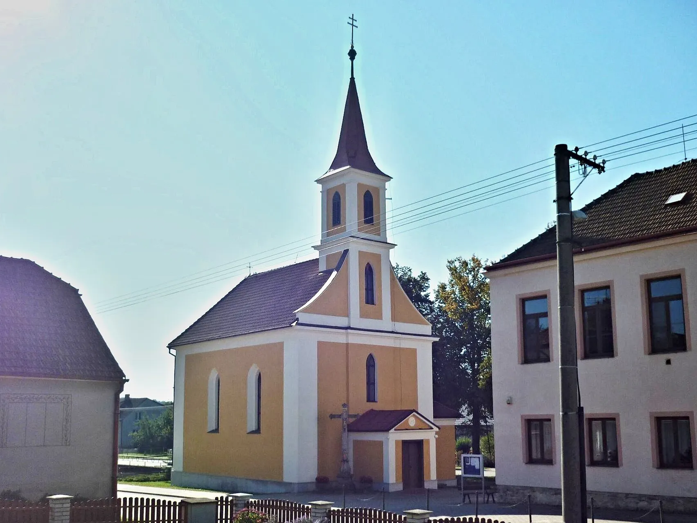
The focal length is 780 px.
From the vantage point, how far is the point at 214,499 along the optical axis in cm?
1717

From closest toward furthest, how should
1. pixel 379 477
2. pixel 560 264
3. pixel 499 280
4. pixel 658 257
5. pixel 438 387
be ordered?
1. pixel 560 264
2. pixel 658 257
3. pixel 499 280
4. pixel 379 477
5. pixel 438 387

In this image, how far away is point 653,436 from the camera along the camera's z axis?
62.8 ft

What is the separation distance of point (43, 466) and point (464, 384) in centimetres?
2974

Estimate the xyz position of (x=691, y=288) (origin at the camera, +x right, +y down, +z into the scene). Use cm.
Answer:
(836, 66, 1889)

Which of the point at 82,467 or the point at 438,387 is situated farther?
the point at 438,387

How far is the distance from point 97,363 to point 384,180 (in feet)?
54.9

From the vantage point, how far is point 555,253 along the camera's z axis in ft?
72.3

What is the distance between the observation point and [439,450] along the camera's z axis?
115ft

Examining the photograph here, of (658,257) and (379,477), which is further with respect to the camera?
(379,477)

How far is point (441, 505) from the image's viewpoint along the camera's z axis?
82.3 ft

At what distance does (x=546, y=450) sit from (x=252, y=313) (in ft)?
61.6

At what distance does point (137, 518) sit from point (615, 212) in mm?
15022

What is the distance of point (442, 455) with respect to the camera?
34913mm

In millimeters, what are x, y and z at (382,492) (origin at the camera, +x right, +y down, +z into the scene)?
(1167, 7943, 26743)

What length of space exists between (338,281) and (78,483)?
14.2 meters

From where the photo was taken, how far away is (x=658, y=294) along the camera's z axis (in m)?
19.7

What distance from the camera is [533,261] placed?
72.7 ft

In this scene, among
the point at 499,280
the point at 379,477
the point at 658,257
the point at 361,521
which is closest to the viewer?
the point at 361,521

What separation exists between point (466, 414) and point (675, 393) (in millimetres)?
34743

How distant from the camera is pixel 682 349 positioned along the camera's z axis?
18920 mm

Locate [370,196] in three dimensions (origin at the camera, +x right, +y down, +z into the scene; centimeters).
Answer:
(104, -306, 3659)

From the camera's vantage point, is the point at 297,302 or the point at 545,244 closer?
the point at 545,244
